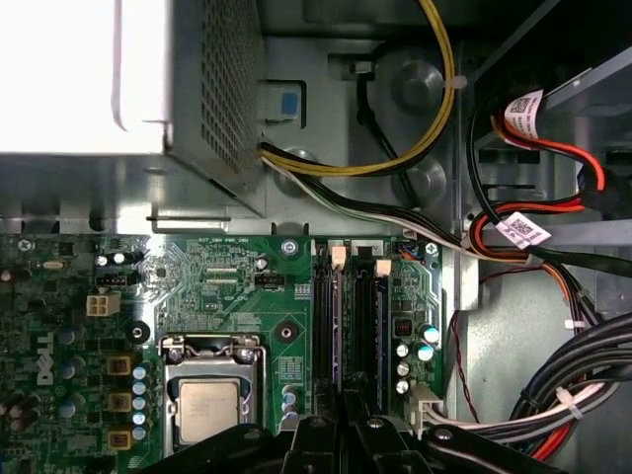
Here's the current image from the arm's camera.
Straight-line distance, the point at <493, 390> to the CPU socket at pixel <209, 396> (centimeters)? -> I get 15.5 centimeters.
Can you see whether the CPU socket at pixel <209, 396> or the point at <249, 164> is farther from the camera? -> The CPU socket at pixel <209, 396> is further away.
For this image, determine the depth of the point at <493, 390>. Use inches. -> Estimated at 8.6 inches.
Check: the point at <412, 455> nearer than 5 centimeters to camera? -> Nope
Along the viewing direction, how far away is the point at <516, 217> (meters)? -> Depth: 0.128 meters.
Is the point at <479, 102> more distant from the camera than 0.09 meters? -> Yep
